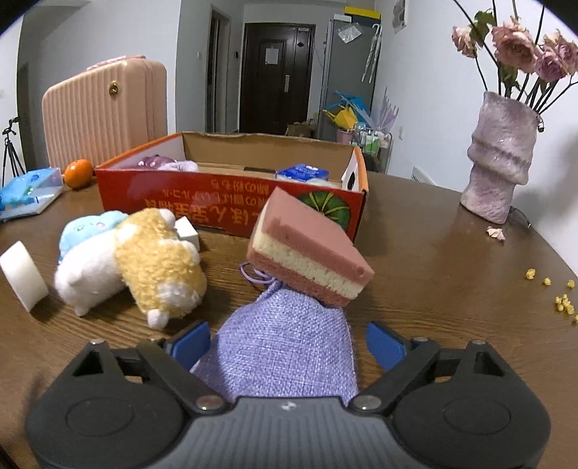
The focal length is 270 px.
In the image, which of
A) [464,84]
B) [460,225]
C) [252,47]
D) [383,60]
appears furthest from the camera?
[252,47]

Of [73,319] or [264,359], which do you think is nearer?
[264,359]

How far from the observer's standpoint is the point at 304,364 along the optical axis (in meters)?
0.130

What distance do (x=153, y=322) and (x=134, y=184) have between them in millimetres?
192

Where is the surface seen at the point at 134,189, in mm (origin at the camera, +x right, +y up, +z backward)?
(-180, 83, -268)

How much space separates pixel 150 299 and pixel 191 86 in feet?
10.408

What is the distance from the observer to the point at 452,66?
2.575 feet

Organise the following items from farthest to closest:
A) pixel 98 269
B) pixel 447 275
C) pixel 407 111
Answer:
pixel 407 111 → pixel 447 275 → pixel 98 269

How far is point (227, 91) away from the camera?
338.3cm

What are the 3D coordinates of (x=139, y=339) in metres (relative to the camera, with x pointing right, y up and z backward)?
(-0.109, -0.057, -0.167)

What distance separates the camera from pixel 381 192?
436 mm

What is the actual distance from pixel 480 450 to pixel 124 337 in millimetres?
209

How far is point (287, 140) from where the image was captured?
1.383ft

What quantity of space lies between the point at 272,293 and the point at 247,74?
485.8 centimetres

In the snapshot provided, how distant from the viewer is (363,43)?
2.034m

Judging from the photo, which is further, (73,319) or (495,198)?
(495,198)

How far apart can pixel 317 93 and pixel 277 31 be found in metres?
1.343

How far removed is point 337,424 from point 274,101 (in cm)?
486.5

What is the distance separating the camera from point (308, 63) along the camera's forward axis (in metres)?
3.590

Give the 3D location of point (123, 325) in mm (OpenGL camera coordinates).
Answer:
(-127, -50, -174)

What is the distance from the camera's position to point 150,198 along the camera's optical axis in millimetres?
272

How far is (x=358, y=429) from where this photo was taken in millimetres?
47

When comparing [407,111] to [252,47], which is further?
[252,47]
